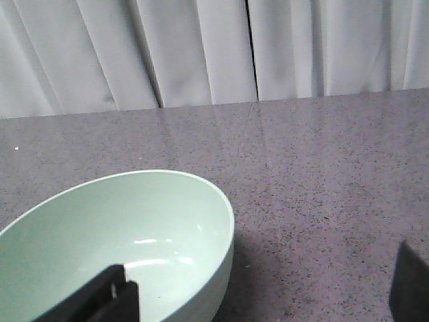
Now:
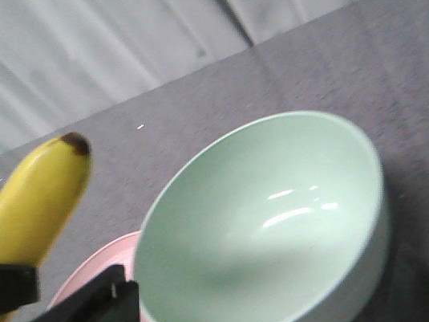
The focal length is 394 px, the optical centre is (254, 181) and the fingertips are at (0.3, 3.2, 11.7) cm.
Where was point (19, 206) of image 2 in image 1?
out of view
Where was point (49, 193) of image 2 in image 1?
out of view
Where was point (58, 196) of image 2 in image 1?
out of view
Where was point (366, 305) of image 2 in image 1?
out of view
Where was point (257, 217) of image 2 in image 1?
[116, 258]
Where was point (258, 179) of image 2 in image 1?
[129, 223]
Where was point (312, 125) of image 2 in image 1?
[193, 186]
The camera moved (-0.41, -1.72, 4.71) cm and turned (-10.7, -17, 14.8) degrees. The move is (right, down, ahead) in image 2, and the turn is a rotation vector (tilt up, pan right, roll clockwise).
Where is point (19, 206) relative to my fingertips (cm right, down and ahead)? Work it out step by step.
Match in image 1: out of view, so can't triangulate
Depth: about 20.9 cm
Right of the camera: about -12.3 cm
Down from the camera: about 1.3 cm
From the fingertips = (right, down, depth) - fingertips = (-12.3, 1.3, 20.9) - (0.3, 3.2, 11.7) = (-12.6, -1.9, 9.2) cm
Between the fingers? no
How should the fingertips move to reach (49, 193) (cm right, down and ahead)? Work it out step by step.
Match in image 1: out of view, so can't triangulate
Depth: about 21.1 cm
Right of the camera = (x - centre x) * depth / focal length = (49 - 254) * 21.1 / 394 = -11.0 cm
Down from the camera = (y - centre y) * depth / focal length = (193 - 181) * 21.1 / 394 = 0.6 cm
From the fingertips = (right, down, depth) - fingertips = (-11.0, 0.6, 21.1) - (0.3, 3.2, 11.7) = (-11.3, -2.6, 9.4) cm
Between the fingers? no
